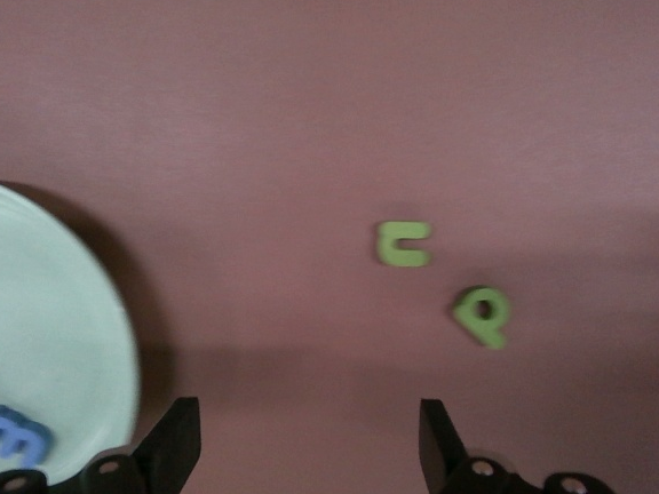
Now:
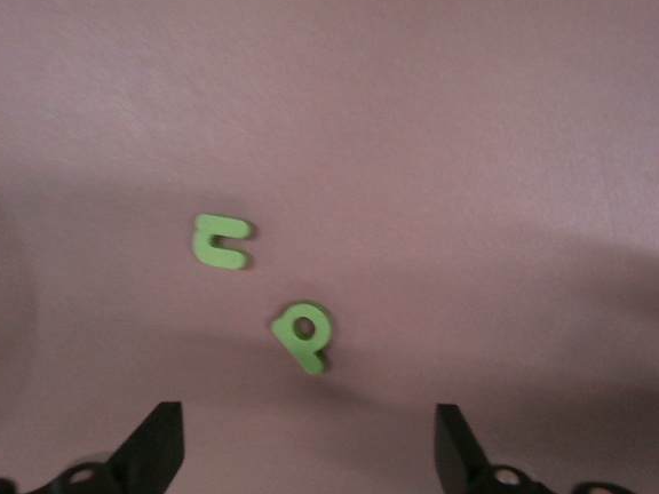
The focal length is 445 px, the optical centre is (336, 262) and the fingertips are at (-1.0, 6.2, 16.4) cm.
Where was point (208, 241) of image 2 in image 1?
[393, 245]
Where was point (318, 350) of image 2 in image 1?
[496, 328]
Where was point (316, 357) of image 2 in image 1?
[496, 334]
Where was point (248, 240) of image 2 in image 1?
[428, 240]
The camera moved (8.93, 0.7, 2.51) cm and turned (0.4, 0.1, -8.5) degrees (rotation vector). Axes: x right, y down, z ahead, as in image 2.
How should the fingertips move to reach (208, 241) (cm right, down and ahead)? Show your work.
Same point in image 1: (393, 245)
Lens distortion: small
Corrected for the turn = (393, 245) rotated by (-0.4, -0.1, 8.5) degrees = (394, 257)
Shift in x = 394 − 208 = 186 px
Pixels from centre = 394 − 336 = 58 px
Depth = (focal length × move right − pixels from centre × move ahead) / shift = (445 × 8.93 − 58 × 2.51) / 186 = (3973.85 − 145.58) / 186 = 3828.27 / 186 = 20.6 cm
Right of the camera = (x − centre x) × depth / focal length = (208 − 336) × 20.6 / 445 = -5.9 cm
Down from the camera = (y − centre y) × depth / focal length = (241 − 262) × 20.6 / 445 = -1.0 cm
From the fingertips = (right, down, depth) − fingertips = (-5.9, -1.0, 20.6) − (-1.0, 6.2, 16.4) = (-4.9, -7.2, 4.2) cm
Would the fingertips close on that exact spot? no
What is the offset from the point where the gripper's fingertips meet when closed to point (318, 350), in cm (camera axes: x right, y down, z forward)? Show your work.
Same point in image 1: (496, 328)
Lens distortion: small
Corrected for the turn = (496, 328) rotated by (-0.4, -0.1, 8.5) degrees = (484, 354)
Shift in x = 484 − 318 = 166 px
Pixels from centre = 484 − 336 = 148 px
Depth = (focal length × move right − pixels from centre × move ahead) / shift = (445 × 8.93 − 148 × 2.51) / 166 = (3973.85 − 371.48) / 166 = 3602.37 / 166 = 21.7 cm
Right of the camera = (x − centre x) × depth / focal length = (318 − 336) × 21.7 / 445 = -0.9 cm
Down from the camera = (y − centre y) × depth / focal length = (350 − 262) × 21.7 / 445 = 4.3 cm
From the fingertips = (right, down, depth) − fingertips = (-0.9, 4.3, 21.7) − (-1.0, 6.2, 16.4) = (0.1, -1.9, 5.3) cm
Would the fingertips close on that exact spot? no
